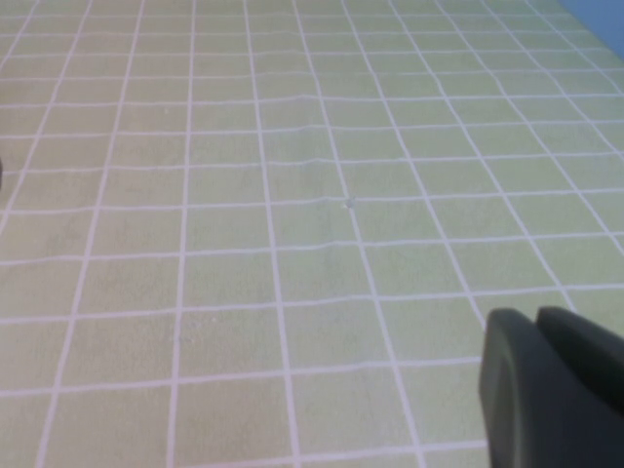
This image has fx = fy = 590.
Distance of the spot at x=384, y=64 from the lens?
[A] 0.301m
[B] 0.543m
[B]
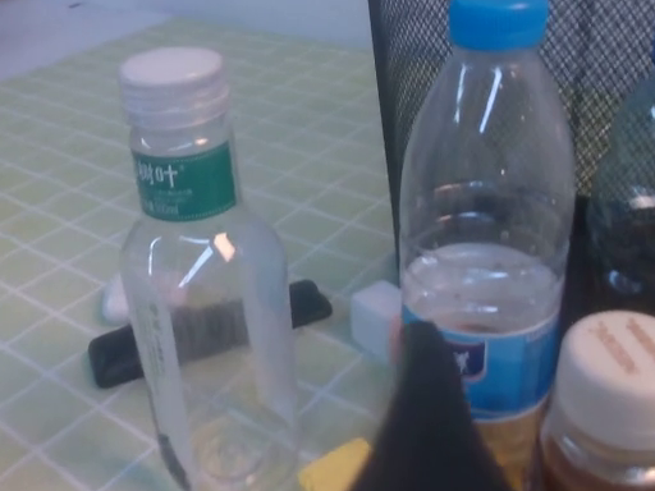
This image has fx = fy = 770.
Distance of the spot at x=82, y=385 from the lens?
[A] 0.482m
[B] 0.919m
[A]
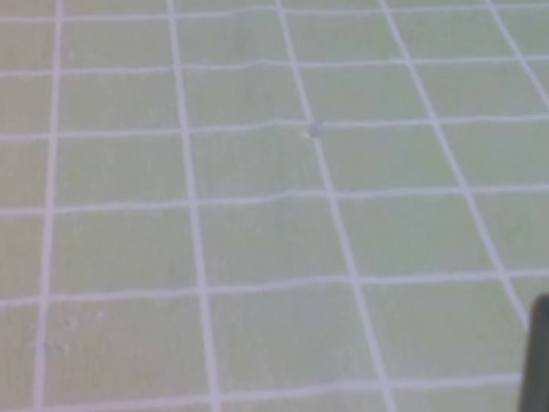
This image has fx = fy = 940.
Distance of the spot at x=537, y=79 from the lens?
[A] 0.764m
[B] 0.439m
[B]
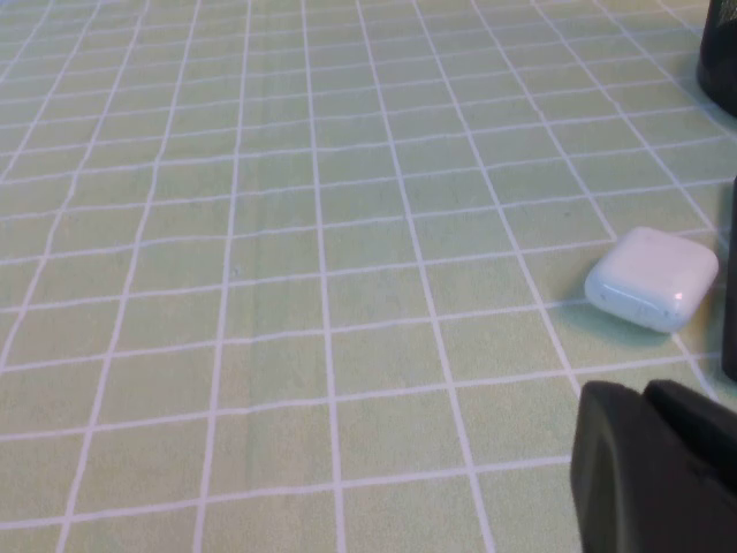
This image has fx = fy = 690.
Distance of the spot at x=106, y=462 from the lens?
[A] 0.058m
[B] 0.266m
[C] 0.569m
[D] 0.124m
[B]
